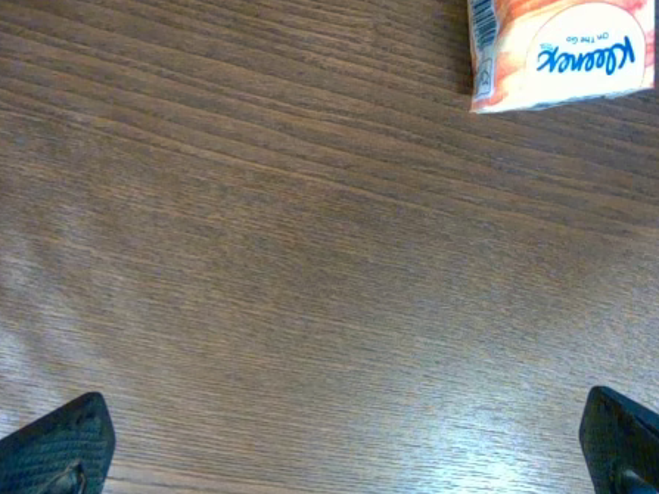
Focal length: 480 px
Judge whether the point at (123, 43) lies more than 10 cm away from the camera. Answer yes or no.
Yes
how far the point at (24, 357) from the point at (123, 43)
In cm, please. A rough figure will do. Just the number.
13
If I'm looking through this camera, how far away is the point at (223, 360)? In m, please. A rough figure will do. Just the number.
0.20
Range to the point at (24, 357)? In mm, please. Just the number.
203
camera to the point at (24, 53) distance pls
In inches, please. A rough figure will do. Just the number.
7
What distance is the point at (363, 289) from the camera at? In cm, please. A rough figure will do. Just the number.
19
